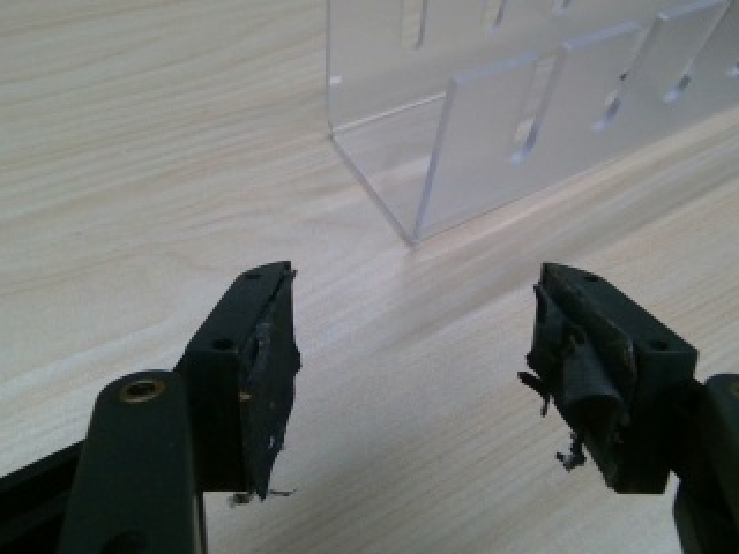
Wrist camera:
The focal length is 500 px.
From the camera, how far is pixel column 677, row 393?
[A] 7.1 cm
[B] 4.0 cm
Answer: [A]
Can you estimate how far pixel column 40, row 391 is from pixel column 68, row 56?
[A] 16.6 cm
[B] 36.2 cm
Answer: [A]
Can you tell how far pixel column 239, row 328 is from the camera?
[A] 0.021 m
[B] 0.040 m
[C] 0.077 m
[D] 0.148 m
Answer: [C]
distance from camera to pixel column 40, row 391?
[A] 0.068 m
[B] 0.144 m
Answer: [B]
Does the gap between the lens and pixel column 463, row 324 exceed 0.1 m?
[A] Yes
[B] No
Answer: [A]
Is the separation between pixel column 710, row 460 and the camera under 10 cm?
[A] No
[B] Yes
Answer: [B]
